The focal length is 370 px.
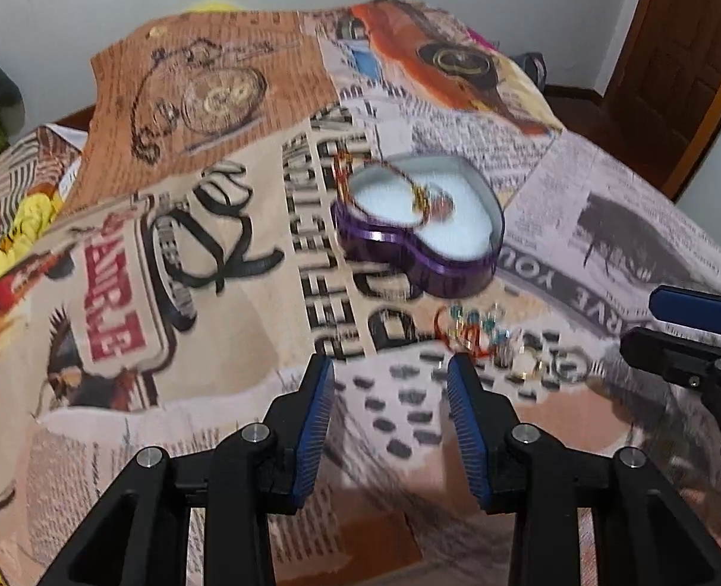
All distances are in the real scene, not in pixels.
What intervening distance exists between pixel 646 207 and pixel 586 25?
1907 millimetres

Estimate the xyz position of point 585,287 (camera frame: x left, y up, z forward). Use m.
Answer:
(-0.142, 0.002, 0.200)

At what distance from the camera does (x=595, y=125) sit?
1.54m

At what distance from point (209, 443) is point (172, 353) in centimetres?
7.1

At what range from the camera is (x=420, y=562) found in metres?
0.11

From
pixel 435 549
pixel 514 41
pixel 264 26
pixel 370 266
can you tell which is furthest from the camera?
pixel 514 41

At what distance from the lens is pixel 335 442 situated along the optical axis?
14.0cm

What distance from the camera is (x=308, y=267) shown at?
0.21m

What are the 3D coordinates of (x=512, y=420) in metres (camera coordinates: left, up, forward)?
(-0.039, -0.034, 0.085)

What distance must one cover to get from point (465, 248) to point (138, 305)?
20.4 cm

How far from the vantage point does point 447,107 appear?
50.5cm

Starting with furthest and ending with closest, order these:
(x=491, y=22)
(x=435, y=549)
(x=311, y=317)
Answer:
(x=491, y=22) > (x=311, y=317) > (x=435, y=549)

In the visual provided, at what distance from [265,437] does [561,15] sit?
206.3 cm

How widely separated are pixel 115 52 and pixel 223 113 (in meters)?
0.27

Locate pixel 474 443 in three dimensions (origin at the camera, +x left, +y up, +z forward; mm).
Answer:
(-27, -37, 81)

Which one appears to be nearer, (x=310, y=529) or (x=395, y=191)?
(x=310, y=529)

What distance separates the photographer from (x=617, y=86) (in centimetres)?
144.3

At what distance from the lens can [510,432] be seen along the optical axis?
78mm

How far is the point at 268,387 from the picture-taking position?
0.17 m

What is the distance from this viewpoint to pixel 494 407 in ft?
0.30

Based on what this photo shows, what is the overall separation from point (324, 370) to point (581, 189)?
269mm

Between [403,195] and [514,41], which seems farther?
[514,41]

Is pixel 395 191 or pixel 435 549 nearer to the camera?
pixel 435 549
